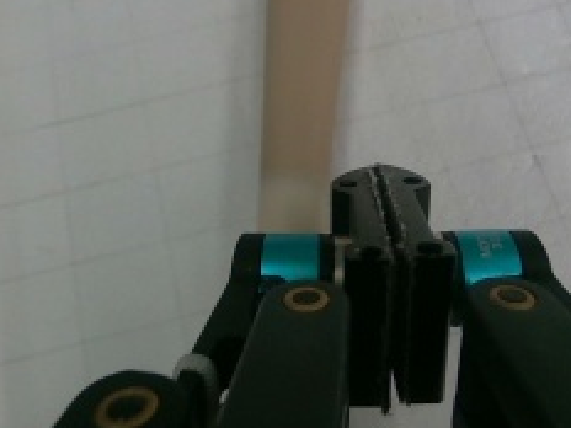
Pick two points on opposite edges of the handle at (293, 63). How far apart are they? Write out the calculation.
True size ≈ 2.1 cm
Opposite edges: (266, 62), (342, 66)
Apparent size = √((342 - 266)² + (66 - 62)²) = 76 px
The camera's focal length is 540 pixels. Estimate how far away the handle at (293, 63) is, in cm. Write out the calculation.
Depth = focal length · true size / apparent size = 540 · 2.1 / 76 = 14.9 cm
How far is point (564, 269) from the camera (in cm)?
12.7
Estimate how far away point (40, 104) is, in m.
0.146
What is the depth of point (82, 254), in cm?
13.2
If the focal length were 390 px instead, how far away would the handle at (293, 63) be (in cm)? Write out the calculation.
Depth = focal length · true size / apparent size = 390 · 2.1 / 76 = 10.8 cm
